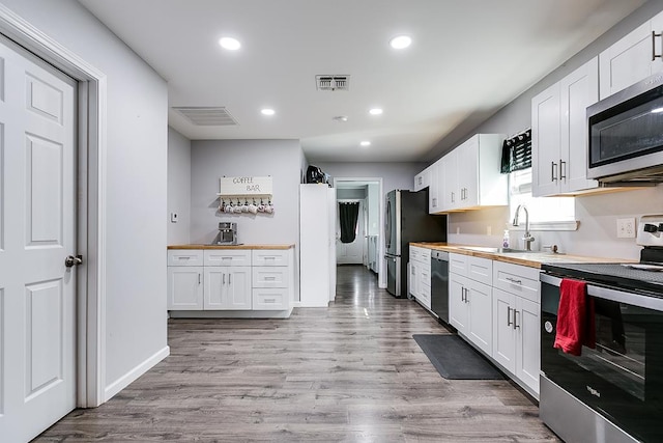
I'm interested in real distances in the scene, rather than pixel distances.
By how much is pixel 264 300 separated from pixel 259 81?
245 centimetres

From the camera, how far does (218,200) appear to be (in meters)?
4.60

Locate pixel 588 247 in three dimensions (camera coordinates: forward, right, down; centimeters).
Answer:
(229, 182, 18)

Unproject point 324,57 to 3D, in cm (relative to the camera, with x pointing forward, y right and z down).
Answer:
(245, -5, -124)

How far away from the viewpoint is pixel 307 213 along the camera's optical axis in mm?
4582

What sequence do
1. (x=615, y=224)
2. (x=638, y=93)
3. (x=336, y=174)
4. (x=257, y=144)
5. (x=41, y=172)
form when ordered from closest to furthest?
(x=638, y=93)
(x=41, y=172)
(x=615, y=224)
(x=257, y=144)
(x=336, y=174)

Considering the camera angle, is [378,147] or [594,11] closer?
[594,11]

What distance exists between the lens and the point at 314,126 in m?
4.02

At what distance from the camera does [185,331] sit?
3.49m

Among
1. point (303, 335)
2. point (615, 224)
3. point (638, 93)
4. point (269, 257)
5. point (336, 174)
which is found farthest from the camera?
point (336, 174)

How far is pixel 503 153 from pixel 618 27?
1.38 metres

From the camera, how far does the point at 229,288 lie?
154 inches

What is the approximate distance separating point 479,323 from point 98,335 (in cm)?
274

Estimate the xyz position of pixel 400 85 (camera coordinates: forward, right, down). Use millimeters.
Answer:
(2900, 618, -1218)

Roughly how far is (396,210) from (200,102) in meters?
3.20

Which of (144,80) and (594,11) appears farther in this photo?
(144,80)

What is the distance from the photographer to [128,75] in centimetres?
229

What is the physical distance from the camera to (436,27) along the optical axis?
2.07 m

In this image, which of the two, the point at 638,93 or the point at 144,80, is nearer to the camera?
the point at 638,93

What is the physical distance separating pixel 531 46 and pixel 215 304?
12.9 ft

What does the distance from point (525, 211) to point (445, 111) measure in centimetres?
140

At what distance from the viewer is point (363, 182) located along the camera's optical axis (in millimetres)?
6211

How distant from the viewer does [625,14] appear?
195 cm
